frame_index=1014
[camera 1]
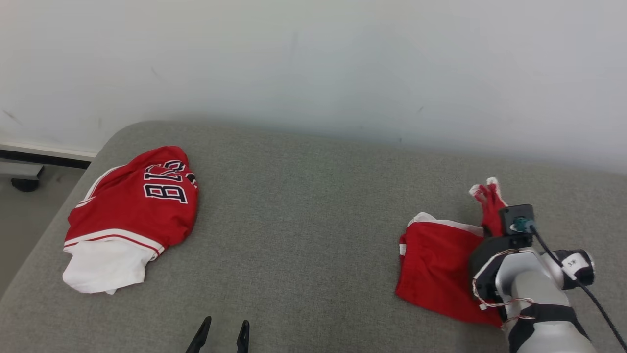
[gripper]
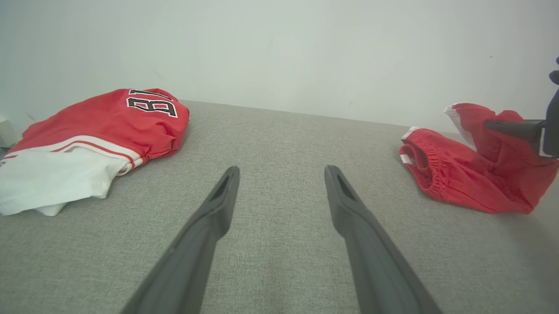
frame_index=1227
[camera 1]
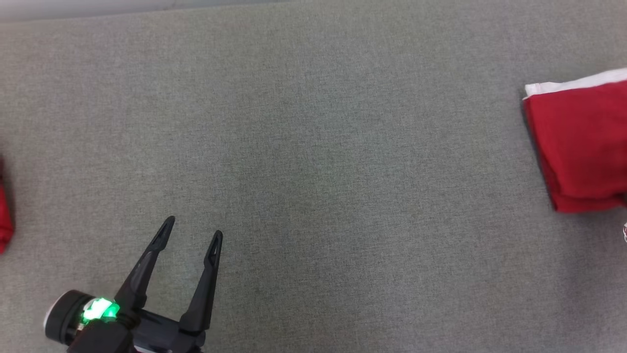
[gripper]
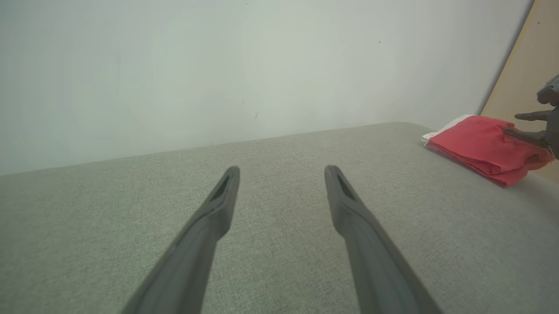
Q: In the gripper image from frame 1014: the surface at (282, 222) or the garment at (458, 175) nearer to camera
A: surface at (282, 222)
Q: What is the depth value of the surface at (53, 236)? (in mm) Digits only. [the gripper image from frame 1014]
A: 183
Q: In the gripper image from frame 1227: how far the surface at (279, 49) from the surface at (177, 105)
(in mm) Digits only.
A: 271
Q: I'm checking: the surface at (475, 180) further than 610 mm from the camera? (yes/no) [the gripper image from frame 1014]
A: no
